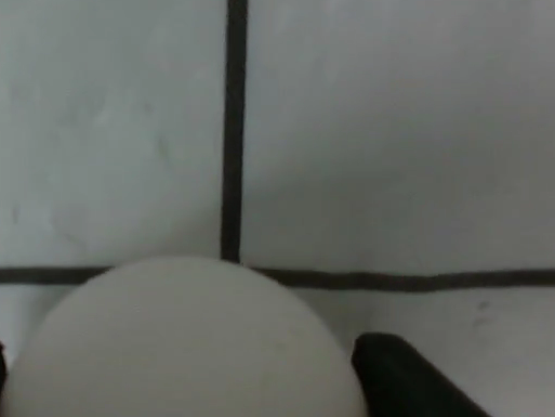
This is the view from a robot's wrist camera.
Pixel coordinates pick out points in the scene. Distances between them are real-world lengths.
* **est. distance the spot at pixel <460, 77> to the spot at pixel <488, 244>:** 2.2 cm
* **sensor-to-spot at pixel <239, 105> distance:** 11.6 cm
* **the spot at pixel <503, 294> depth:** 12.8 cm
